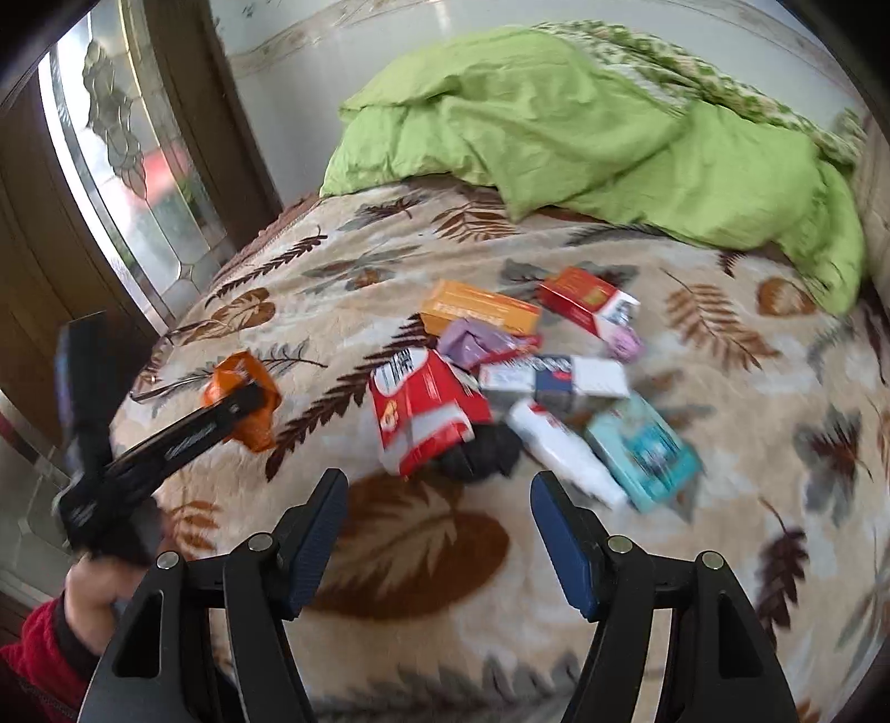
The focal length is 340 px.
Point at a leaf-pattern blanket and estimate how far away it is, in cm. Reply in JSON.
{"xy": [440, 613], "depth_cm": 16.8}
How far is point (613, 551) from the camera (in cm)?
6.5
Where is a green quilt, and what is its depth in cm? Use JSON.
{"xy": [626, 134], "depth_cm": 34.1}
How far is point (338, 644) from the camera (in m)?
0.158
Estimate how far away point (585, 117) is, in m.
0.346
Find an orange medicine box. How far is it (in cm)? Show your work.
Position in the image: (452, 300)
Opposite edges: (421, 308), (539, 308)
Apparent size = 539 - 421 = 118 px
Physical size ≈ 10.8 cm
Distance = focal length · physical size / apparent size = 340 · 10.8 / 118 = 31.1 cm
